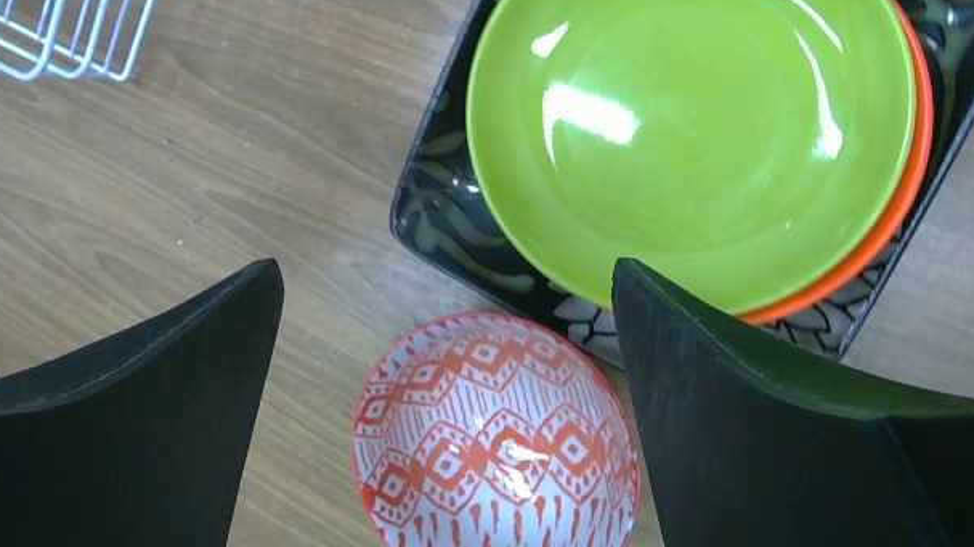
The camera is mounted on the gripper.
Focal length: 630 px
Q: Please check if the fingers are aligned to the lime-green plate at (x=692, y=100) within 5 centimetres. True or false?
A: False.
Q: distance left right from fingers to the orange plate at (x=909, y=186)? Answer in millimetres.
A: Right 147 millimetres.
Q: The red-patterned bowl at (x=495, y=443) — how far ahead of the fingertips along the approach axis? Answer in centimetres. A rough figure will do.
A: 2 centimetres.
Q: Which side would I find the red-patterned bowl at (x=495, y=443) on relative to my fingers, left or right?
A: Right.
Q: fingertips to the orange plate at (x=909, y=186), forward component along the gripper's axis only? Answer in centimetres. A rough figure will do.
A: 5 centimetres.
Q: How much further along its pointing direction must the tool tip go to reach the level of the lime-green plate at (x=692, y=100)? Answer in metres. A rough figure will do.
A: 0.09 metres.
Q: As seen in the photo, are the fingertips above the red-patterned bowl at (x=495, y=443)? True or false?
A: True.
